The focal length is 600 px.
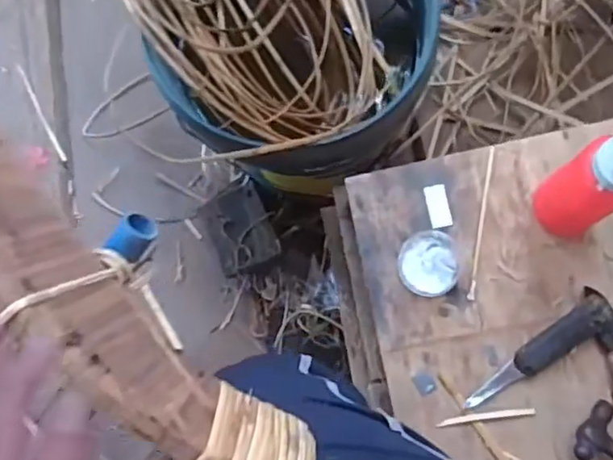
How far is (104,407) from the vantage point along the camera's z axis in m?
0.357

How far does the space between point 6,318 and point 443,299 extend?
13.76 inches

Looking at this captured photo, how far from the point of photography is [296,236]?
0.884 m

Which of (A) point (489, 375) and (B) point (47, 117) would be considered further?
(B) point (47, 117)

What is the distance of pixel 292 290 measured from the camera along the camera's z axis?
88.0 cm

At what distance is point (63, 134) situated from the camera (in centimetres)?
96.4

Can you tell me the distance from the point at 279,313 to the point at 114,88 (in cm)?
43.1

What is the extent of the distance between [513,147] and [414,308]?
17.6cm

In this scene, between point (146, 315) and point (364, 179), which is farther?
point (364, 179)

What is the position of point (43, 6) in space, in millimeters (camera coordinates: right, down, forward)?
(-430, -368, 1022)

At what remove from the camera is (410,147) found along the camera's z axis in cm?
85.8

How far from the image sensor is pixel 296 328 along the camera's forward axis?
2.855 feet

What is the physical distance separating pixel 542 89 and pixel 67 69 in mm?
727

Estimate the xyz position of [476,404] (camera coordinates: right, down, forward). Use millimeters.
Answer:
(148, 152, 517)

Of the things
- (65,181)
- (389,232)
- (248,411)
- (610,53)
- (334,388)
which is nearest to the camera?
(248,411)

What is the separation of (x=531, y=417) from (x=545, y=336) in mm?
75

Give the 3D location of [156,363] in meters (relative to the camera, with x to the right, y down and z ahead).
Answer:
(-0.092, 0.082, 0.379)

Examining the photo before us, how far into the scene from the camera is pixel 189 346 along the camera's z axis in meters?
0.878

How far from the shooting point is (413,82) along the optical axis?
586 mm

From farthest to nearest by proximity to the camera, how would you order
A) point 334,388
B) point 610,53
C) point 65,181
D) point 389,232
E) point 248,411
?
point 65,181
point 610,53
point 389,232
point 334,388
point 248,411

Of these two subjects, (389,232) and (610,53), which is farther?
(610,53)

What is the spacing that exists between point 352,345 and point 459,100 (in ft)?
1.295

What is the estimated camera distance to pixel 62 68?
0.982 meters
